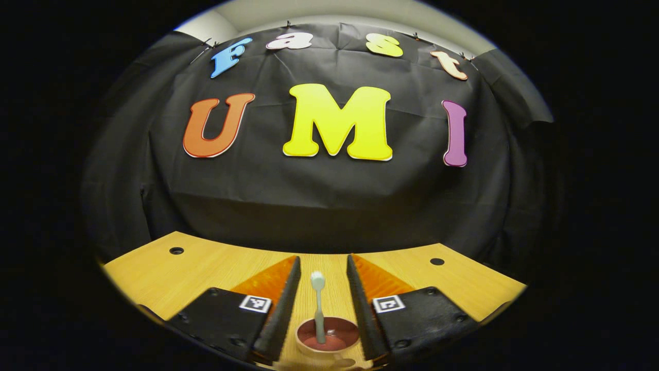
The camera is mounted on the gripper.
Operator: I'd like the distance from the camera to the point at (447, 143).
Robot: The point at (447, 143) has a depth from the camera of 0.482 m.
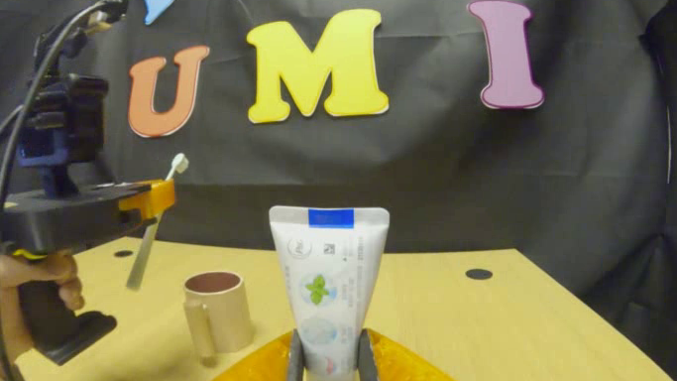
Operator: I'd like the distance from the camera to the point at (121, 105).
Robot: The point at (121, 105) has a depth from the camera of 0.881 m.
